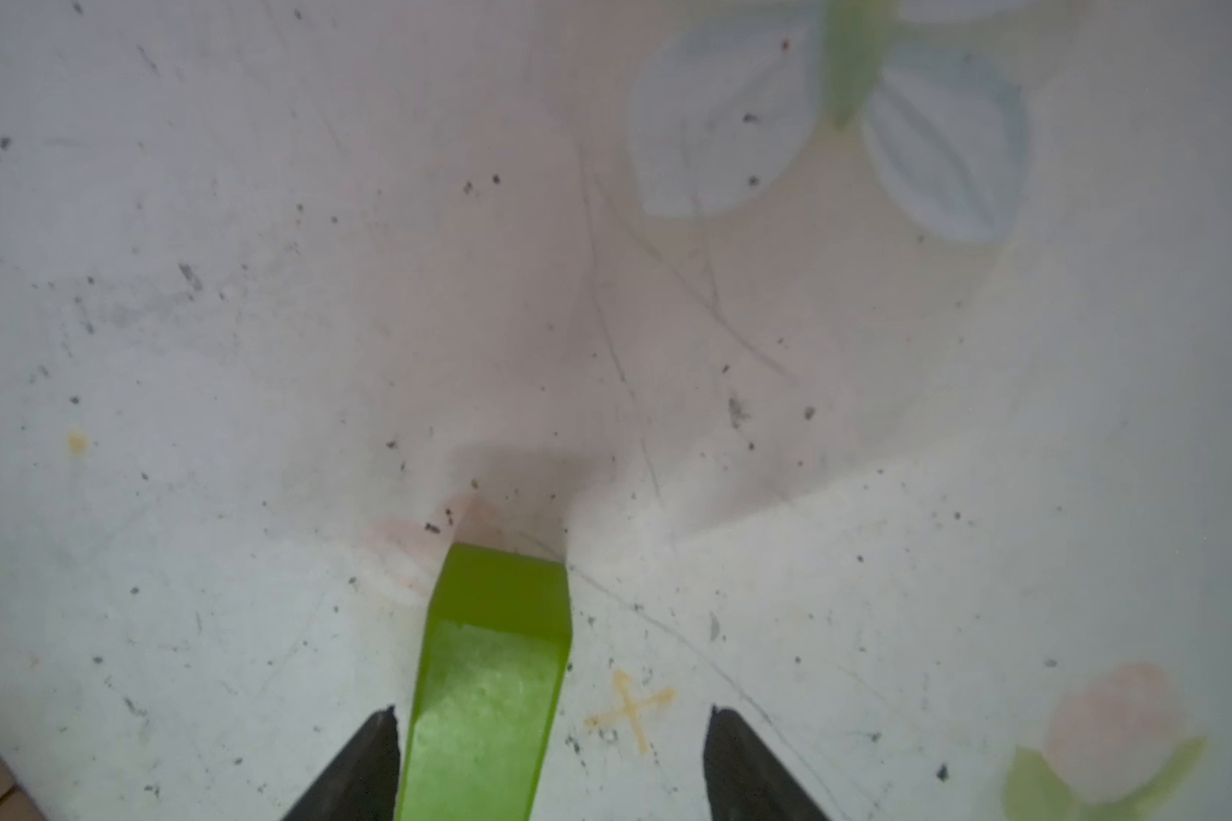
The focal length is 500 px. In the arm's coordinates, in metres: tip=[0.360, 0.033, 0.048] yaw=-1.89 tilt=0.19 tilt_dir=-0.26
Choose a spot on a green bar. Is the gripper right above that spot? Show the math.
Green bar: pixel (486, 678)
Spot straight below the gripper: (547, 714)
Offset right in the image ≈ -0.012 m
Offset up in the image ≈ 0.008 m
Image right, in the arm's axes = (cos(yaw), sin(yaw)) = (cos(-1.89), sin(-1.89)) = (-0.314, -0.949)
Image up, in the arm's axes = (-sin(yaw), cos(yaw)) = (0.949, -0.314)
Move = offset right * image right + offset up * image up = -0.012 * (-0.314, -0.949) + 0.008 * (0.949, -0.314) = (0.011, 0.009) m
Target = tip + move = (0.360, 0.033) + (0.011, 0.009) = (0.371, 0.042) m
Distance to move = sqrt(0.011^2 + 0.009^2) = 0.014 m
Lined up (within 0.02 m)? 0.014 < 0.02, so yes
